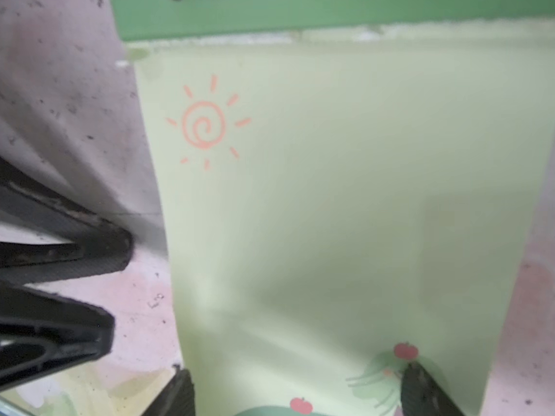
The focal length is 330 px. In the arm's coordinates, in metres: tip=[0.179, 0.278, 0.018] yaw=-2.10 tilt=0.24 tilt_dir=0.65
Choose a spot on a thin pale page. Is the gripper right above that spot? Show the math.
Thin pale page: at (349, 151)
Going straight down, the gripper lands at: (301, 368)
Error right in the image ≈ 0.011 m
Error up in the image ≈ 0.065 m
Image right, in the arm's axes = (cos(yaw), sin(yaw)) = (cos(-2.10), sin(-2.10)) = (-0.505, -0.863)
Image up, in the arm's axes = (-sin(yaw), cos(yaw)) = (0.863, -0.505)
Move = error right × image right + error up × image up = 0.011 × (-0.505, -0.863) + 0.065 × (0.863, -0.505) = (0.051, -0.042) m
Goal = tip + move = (0.179, 0.278) + (0.051, -0.042) = (0.230, 0.236) m
Distance to move = √(0.051² + (-0.042)²) = 0.066 m
Lined up (within 0.02 m)? 0.066 ≥ 0.02, so no
